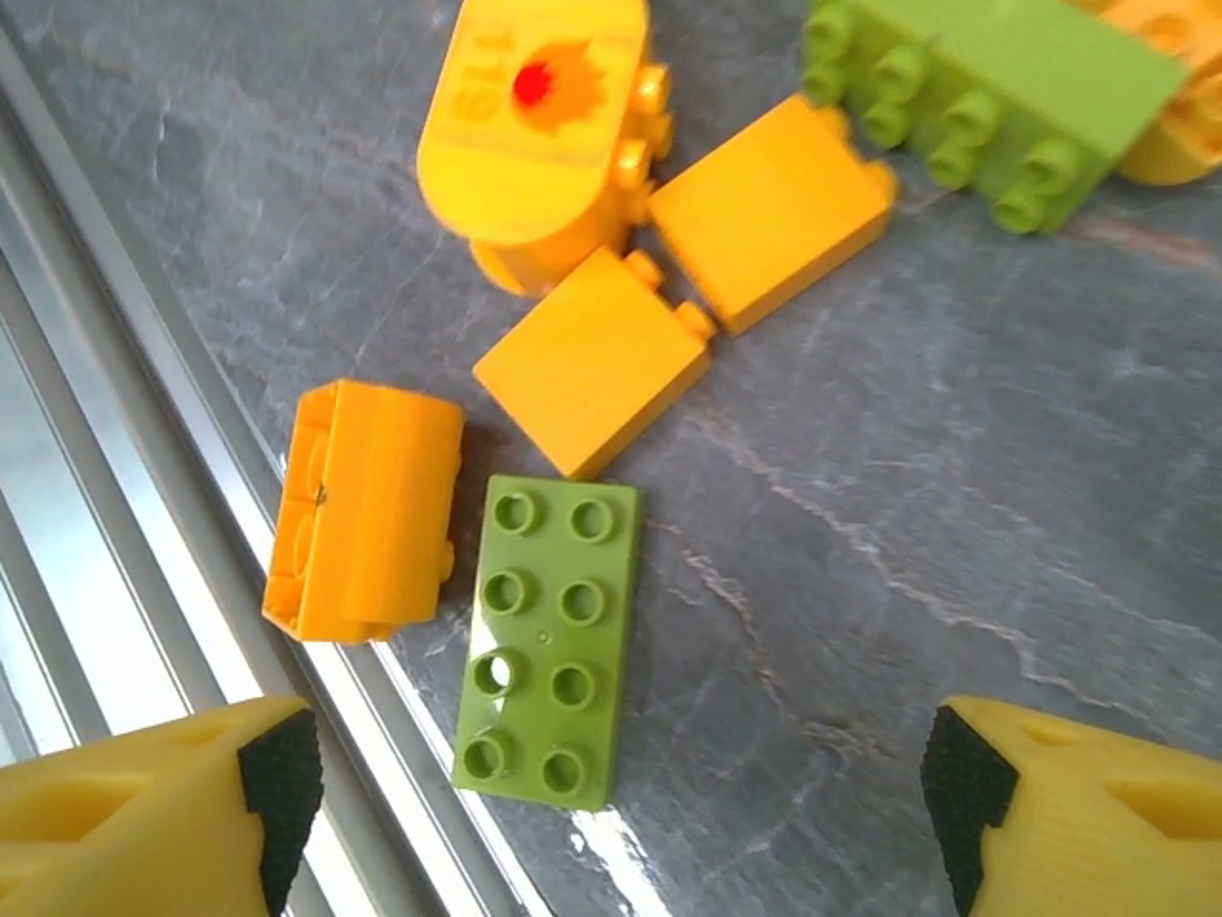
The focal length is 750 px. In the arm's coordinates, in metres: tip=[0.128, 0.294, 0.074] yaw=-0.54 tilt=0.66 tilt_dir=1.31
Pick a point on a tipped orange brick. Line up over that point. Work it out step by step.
Tipped orange brick: at (369, 507)
Spot straight below the gripper: (683, 676)
Gap right in the picture ≈ -0.055 m
Gap up in the picture ≈ 0.033 m
Picture right, in the arm's axes = (cos(yaw), sin(yaw)) = (cos(-0.54), sin(-0.54)) = (0.858, -0.514)
Picture up, in the arm's axes = (-sin(yaw), cos(yaw)) = (0.514, 0.858)
Move = gap right × picture right + gap up × picture up = -0.055 × (0.858, -0.514) + 0.033 × (0.514, 0.858) = (-0.030, 0.057) m
Target = tip + move = (0.128, 0.294) + (-0.030, 0.057) = (0.098, 0.351) m
Length of the move = √((-0.030)² + 0.057²) = 0.064 m
Already lined up (within 0.02 m)? 0.064 ≥ 0.02, so no
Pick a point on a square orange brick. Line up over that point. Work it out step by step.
Square orange brick: at (770, 207)
Spot straight below the gripper: (683, 676)
Gap right in the picture ≈ 0.021 m
Gap up in the picture ≈ 0.092 m
Picture right, in the arm's axes = (cos(yaw), sin(yaw)) = (cos(-0.54), sin(-0.54)) = (0.858, -0.514)
Picture up, in the arm's axes = (-sin(yaw), cos(yaw)) = (0.514, 0.858)
Move = gap right × picture right + gap up × picture up = 0.021 × (0.858, -0.514) + 0.092 × (0.514, 0.858) = (0.065, 0.068) m
Target = tip + move = (0.128, 0.294) + (0.065, 0.068) = (0.193, 0.362) m
Length of the move = √(0.065² + 0.068²) = 0.094 m
Already lined up (within 0.02 m)? 0.094 ≥ 0.02, so no
